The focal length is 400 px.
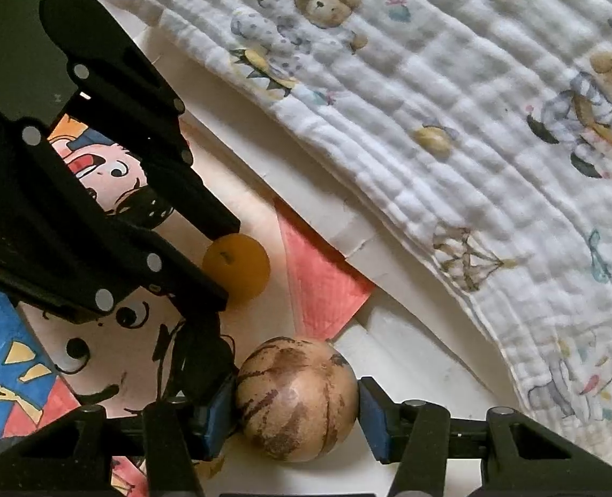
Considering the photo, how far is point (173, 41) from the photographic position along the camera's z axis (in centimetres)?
17.4

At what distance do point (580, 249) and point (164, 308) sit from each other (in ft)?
0.596

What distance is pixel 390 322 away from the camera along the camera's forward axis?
22.2 centimetres

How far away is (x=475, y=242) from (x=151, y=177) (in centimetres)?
14.1

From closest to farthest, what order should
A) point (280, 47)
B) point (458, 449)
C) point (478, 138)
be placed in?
point (458, 449) < point (478, 138) < point (280, 47)

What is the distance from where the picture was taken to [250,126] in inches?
8.07

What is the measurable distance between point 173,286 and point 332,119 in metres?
0.099

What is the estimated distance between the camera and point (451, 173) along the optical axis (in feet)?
0.505

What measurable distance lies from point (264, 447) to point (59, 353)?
90mm

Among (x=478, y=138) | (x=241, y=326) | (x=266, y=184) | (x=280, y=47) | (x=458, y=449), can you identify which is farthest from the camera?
(x=266, y=184)

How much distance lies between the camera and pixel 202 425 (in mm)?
96

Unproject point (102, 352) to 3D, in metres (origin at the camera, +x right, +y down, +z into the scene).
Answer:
(-0.084, 0.041, 0.145)

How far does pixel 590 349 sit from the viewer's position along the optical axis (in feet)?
0.443

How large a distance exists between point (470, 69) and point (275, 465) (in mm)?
178

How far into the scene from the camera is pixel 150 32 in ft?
0.700

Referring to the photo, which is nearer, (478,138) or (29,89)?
(29,89)

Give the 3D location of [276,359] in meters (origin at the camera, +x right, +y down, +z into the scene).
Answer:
(-0.010, 0.038, 0.133)

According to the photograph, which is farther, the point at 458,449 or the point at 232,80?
the point at 232,80

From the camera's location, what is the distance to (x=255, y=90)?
0.175m

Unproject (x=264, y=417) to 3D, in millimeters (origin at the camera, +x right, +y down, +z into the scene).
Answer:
(-14, 56, 123)

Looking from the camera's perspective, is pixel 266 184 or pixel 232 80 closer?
pixel 232 80

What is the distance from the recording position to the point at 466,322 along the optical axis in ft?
0.610

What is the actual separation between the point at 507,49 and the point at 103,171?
217 millimetres
